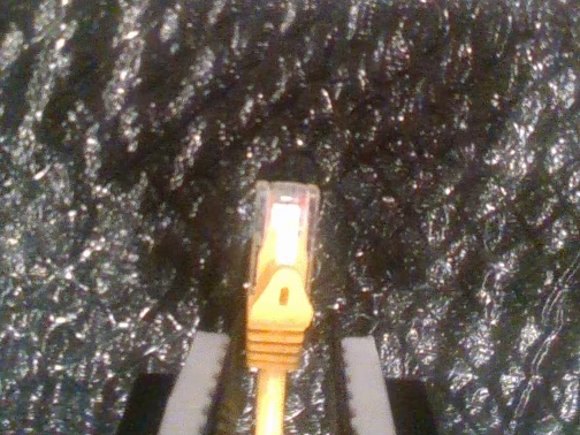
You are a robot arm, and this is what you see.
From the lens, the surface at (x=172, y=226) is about one hundred forty-seven millimetres away.
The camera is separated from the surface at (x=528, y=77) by one hundred forty-two millimetres.
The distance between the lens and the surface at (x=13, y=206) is one hundred forty-two millimetres.
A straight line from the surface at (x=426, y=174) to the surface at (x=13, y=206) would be eighty-five millimetres long.
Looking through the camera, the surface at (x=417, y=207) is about one hundred fifty-one millimetres away.
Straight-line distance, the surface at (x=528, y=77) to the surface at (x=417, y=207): thirty-five millimetres.
